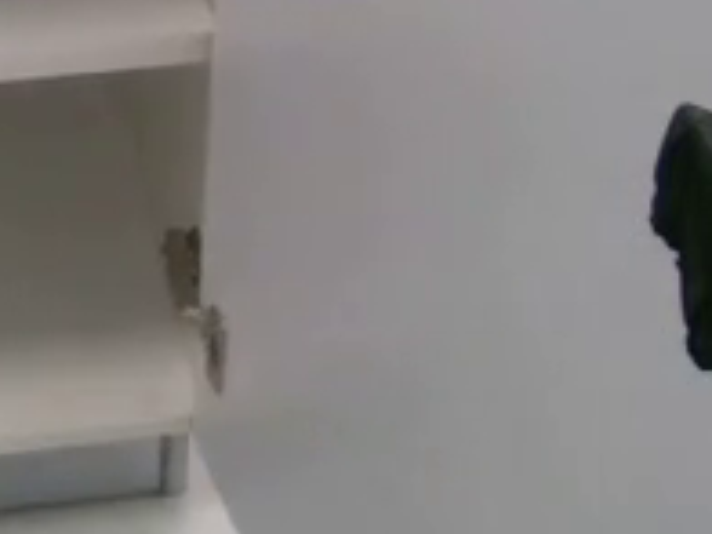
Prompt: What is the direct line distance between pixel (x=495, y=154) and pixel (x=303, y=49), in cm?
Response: That's roughly 13.7 centimeters.

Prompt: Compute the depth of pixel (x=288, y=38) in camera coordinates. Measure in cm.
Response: Roughly 48.3 centimeters from the viewpoint.

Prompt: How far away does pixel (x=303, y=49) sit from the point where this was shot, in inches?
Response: 18.5 inches from the camera.

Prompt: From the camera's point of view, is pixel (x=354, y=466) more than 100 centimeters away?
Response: no

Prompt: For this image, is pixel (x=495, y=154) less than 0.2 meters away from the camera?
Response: no

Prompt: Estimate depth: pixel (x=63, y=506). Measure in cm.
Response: Maybe 82.7 centimeters.

